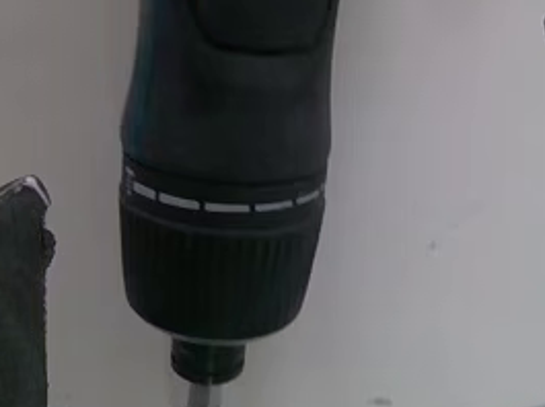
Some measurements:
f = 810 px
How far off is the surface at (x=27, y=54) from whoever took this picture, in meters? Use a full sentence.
From the lens, the surface at (x=27, y=54) is about 0.160 m away.
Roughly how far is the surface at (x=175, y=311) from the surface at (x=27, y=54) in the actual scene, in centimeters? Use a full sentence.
The surface at (x=175, y=311) and the surface at (x=27, y=54) sit about 6.4 cm from each other.
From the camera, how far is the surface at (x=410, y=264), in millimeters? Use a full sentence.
From where the picture was taken, the surface at (x=410, y=264) is about 165 mm away.
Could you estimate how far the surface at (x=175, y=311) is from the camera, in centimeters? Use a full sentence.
The surface at (x=175, y=311) sits 13.7 cm from the camera.
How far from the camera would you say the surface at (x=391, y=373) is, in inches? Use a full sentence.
The z-distance from the camera to the surface at (x=391, y=373) is 6.8 in.
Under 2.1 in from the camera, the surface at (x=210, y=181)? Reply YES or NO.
NO.
